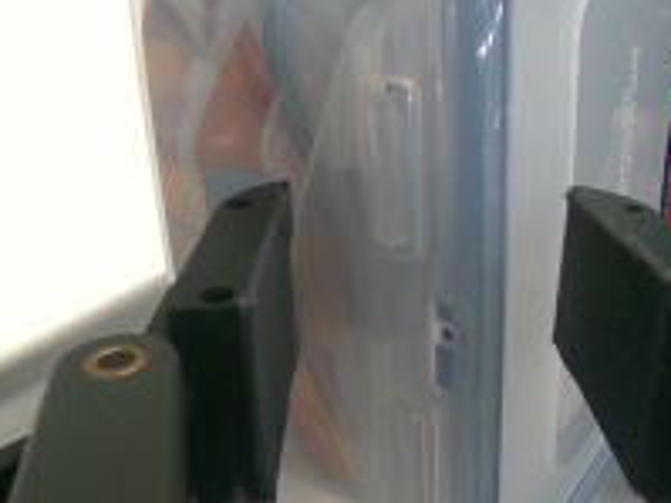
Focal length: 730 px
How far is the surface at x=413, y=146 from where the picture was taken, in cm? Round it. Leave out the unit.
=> 11
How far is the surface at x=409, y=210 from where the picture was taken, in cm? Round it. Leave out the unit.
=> 11
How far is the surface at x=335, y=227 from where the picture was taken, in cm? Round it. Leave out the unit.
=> 13
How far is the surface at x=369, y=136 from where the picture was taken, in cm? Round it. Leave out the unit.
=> 12
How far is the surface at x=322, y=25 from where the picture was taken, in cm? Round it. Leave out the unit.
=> 12
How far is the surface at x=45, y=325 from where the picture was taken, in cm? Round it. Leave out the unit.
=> 37
